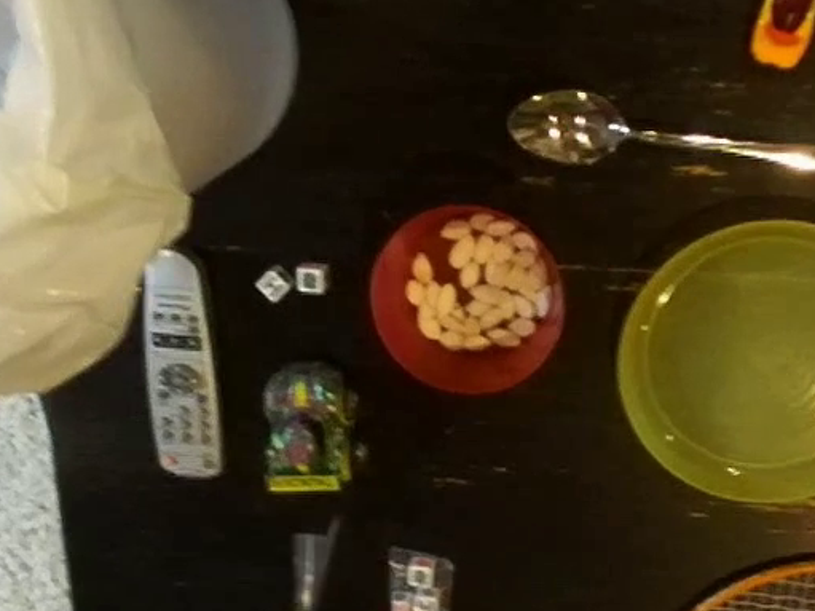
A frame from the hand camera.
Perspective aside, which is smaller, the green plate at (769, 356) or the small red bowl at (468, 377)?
small red bowl
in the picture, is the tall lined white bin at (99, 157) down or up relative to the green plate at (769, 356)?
up
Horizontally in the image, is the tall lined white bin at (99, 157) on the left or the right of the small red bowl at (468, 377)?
left
